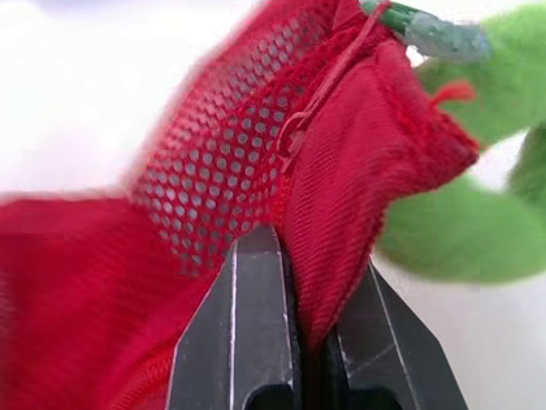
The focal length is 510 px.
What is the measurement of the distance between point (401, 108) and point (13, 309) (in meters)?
0.17

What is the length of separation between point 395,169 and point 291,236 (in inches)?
0.77

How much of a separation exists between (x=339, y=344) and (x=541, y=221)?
7.6 centimetres

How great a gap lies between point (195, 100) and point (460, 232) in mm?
79

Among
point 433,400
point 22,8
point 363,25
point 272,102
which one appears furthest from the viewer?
point 22,8

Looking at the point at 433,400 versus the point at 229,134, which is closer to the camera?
the point at 433,400

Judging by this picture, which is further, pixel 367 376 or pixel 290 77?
pixel 290 77

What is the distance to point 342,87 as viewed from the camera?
0.08 meters

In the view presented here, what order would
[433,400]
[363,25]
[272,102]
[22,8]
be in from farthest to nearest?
1. [22,8]
2. [272,102]
3. [363,25]
4. [433,400]

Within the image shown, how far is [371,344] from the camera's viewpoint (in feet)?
0.21

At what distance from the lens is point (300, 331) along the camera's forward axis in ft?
0.22

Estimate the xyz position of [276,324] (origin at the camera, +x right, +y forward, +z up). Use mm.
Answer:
(0, 63, -15)

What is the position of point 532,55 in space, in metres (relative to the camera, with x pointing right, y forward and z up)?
(0.051, 0.105, 0.030)

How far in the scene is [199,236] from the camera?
0.14 m

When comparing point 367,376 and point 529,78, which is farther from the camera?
point 529,78

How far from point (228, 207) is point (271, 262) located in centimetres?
6.6

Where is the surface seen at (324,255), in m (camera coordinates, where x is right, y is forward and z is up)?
(0.007, 0.068, -0.007)

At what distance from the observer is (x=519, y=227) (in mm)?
114

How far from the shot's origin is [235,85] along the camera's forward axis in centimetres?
13.5

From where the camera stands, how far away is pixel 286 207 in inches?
3.43

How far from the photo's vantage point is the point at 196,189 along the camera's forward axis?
5.49 inches

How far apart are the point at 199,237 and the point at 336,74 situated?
0.07 m

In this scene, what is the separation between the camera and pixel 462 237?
0.358ft
